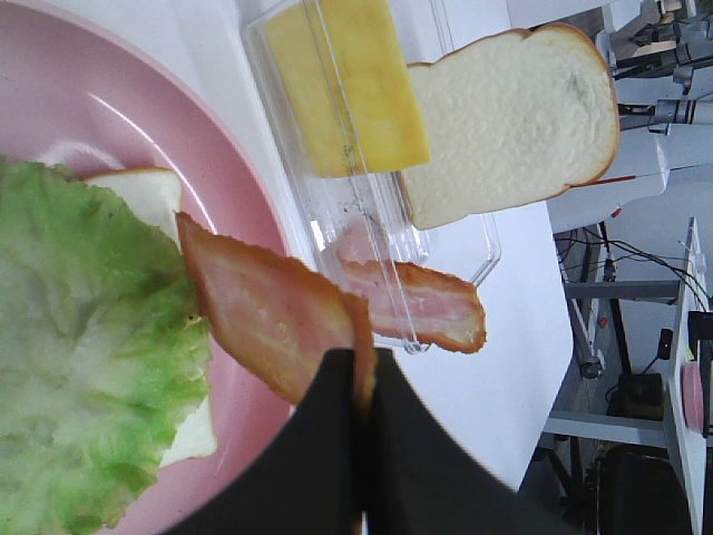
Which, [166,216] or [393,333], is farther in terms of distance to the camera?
[393,333]

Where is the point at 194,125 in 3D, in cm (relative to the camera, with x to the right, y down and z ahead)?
(-6.0, -4.4, 20.6)

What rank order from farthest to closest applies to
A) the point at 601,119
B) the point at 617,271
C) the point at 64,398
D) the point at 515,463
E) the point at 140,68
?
the point at 617,271 → the point at 515,463 → the point at 601,119 → the point at 140,68 → the point at 64,398

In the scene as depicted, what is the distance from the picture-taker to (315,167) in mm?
278

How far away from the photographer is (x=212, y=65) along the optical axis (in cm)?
25.4

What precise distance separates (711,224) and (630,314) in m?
0.800

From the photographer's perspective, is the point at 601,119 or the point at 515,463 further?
the point at 515,463

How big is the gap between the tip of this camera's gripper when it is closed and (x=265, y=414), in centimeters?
12.3

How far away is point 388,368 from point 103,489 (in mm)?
119

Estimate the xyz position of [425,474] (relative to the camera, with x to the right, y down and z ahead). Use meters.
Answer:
(0.009, 0.030, 0.072)

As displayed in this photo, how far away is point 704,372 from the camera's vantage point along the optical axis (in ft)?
6.040

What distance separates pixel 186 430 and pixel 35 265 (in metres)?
0.079

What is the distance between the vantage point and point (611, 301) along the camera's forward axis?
3.436 metres

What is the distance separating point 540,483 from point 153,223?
2.526 metres

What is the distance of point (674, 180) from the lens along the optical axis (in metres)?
2.916

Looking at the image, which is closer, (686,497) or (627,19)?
(627,19)

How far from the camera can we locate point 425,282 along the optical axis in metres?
0.261

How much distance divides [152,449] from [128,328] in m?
0.043

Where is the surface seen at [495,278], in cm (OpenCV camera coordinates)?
(12.8, 3.2, 50.2)

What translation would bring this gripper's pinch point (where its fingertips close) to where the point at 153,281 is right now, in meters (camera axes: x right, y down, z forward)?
(-0.067, -0.019, 0.064)

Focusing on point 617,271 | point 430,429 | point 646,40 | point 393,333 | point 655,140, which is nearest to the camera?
point 430,429

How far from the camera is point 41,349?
0.159 m

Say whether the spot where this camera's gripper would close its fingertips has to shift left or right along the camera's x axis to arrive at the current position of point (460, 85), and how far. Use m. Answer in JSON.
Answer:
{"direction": "right", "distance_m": 0.063}

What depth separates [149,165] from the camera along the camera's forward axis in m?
0.206

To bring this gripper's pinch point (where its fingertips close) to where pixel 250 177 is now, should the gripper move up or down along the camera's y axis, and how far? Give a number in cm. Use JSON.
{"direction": "up", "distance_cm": 5.8}

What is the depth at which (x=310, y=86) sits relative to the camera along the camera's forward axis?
258 millimetres

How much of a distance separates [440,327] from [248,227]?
0.104m
